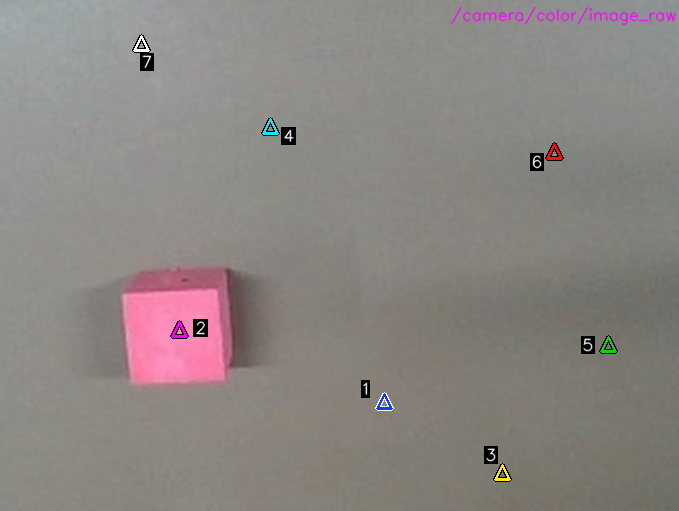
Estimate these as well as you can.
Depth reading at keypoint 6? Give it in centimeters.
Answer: 62.9 centimeters.
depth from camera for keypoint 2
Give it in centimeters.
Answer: 57.9 centimeters.
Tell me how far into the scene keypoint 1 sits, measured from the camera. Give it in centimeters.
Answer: 65.7 centimeters.
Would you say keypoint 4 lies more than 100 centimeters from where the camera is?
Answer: No.
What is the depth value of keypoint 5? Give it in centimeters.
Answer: 65.5 centimeters.
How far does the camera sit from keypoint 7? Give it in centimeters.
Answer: 60.2 centimeters.
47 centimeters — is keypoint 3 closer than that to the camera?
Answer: No.
